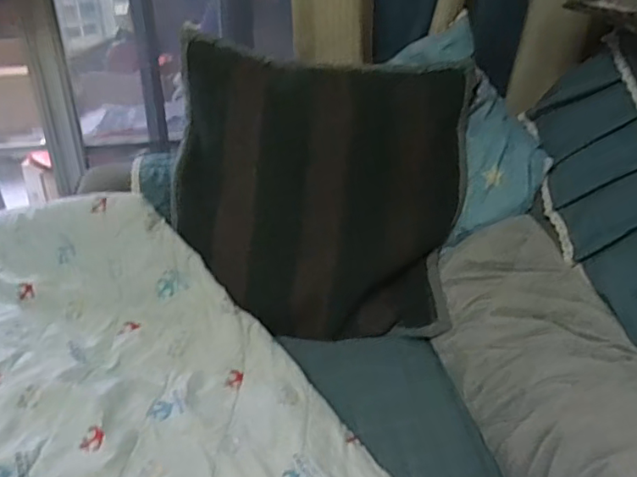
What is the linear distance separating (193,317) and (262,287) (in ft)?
0.337

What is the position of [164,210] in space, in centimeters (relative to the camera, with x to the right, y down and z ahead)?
(-23.2, -4.3, 84.7)

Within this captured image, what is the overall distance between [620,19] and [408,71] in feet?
0.923

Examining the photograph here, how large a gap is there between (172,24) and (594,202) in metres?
0.957

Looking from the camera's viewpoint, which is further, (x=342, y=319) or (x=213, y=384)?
(x=342, y=319)

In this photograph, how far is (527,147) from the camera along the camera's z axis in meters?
0.850

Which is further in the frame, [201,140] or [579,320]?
[201,140]

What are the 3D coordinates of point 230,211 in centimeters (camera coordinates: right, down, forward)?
(-12.3, -3.8, 78.9)

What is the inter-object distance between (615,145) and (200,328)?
23.90 inches

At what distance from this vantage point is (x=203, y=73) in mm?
800

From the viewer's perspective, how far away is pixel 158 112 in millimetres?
1178

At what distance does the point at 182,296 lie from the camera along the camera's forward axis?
76.5 centimetres

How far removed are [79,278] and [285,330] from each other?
0.309 meters

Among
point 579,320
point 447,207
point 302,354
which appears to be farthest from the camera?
point 447,207

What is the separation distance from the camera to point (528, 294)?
0.755 m

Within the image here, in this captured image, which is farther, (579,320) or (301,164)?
(301,164)

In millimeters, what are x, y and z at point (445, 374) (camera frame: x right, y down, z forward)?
(175, 187, 769)

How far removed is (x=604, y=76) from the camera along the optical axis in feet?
2.567

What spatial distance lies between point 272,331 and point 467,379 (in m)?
0.268

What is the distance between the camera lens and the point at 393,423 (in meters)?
0.714

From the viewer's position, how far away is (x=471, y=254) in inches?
32.72

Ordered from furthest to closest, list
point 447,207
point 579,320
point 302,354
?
point 447,207 → point 302,354 → point 579,320

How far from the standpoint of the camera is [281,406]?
26.60 inches
